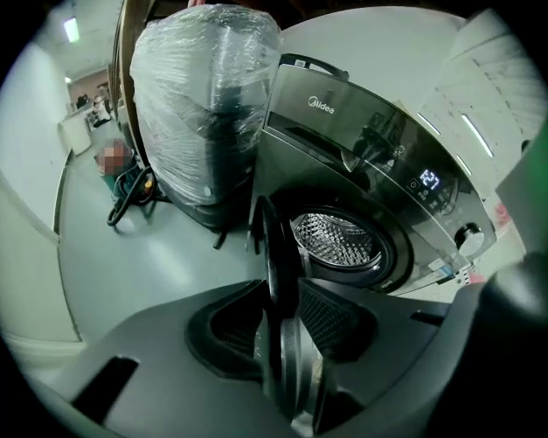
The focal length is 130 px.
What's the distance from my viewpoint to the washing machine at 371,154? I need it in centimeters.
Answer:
16.2 cm
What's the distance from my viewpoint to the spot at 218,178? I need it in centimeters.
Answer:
58.2 cm
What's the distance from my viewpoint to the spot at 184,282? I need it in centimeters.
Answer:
64.5 cm
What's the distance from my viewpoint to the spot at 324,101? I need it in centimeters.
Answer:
15.7 cm
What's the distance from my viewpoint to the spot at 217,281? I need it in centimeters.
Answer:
68.6 cm
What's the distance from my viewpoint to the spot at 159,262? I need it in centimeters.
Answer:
66.4 cm
